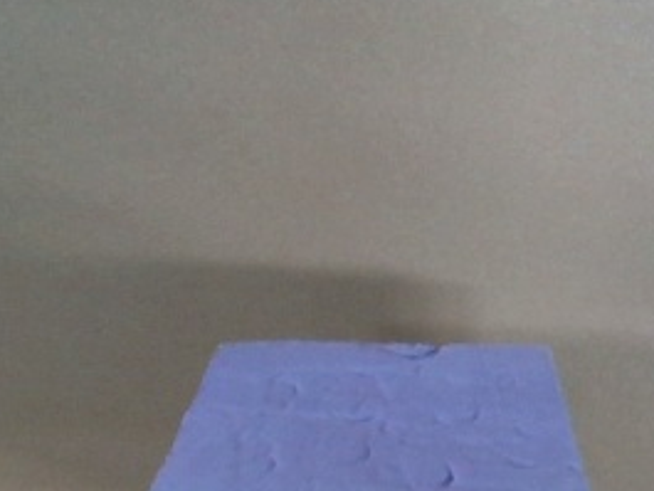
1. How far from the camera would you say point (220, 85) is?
21.0 centimeters
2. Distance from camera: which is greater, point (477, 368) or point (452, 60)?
Point (452, 60)
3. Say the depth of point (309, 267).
21.9 centimeters
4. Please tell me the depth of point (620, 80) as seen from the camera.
19.5 centimeters
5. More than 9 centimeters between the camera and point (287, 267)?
Yes
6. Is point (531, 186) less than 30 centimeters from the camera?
Yes
